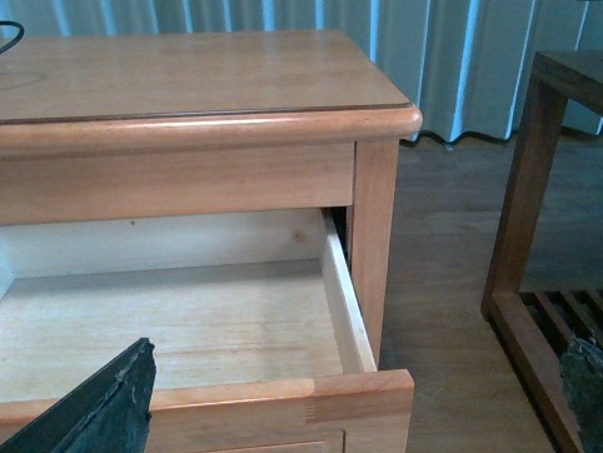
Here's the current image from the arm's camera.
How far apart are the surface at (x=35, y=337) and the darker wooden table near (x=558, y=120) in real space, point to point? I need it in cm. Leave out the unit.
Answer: 71.4
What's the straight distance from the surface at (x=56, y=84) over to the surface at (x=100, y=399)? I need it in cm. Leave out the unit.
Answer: 46.7
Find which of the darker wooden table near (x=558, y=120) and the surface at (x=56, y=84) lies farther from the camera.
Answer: darker wooden table near (x=558, y=120)
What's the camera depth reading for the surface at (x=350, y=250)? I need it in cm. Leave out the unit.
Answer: 47.0
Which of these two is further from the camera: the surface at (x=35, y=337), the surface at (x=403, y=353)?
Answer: surface at (x=403, y=353)
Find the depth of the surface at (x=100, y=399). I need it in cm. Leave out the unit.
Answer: 8.0
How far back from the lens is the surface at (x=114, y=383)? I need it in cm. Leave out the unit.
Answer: 8.4
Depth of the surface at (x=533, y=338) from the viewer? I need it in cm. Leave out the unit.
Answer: 77.9
